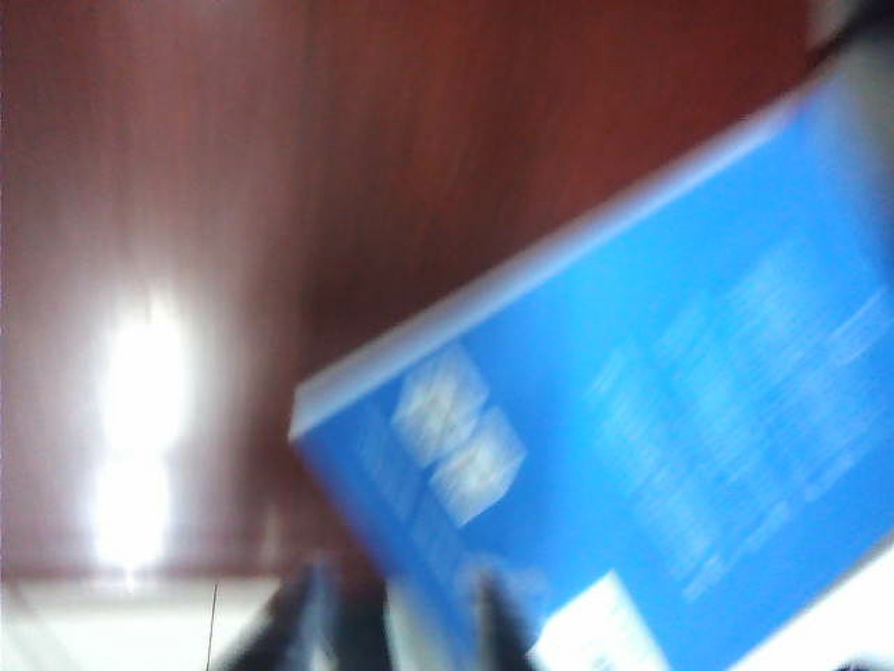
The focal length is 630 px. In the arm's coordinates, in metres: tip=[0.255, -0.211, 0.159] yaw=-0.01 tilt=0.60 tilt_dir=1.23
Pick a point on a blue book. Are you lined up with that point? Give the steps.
Blue book: pixel (672, 420)
Going straight down, the gripper lands at: (355, 475)
Gap right in the picture ≈ 0.112 m
Gap up in the picture ≈ 0.018 m
Picture right, in the arm's axes = (cos(yaw), sin(yaw)) = (cos(-0.01), sin(-0.01)) = (1.000, -0.010)
Picture up, in the arm's axes = (-sin(yaw), cos(yaw)) = (0.010, 1.000)
Move = gap right * picture right + gap up * picture up = 0.112 * (1.000, -0.010) + 0.018 * (0.010, 1.000) = (0.112, 0.017) m
New position = tip + move = (0.255, -0.211) + (0.112, 0.017) = (0.367, -0.194) m
Distance to move = sqrt(0.112^2 + 0.017^2) = 0.113 m
Lined up (within 0.02 m)? 0.113 >= 0.02, so no
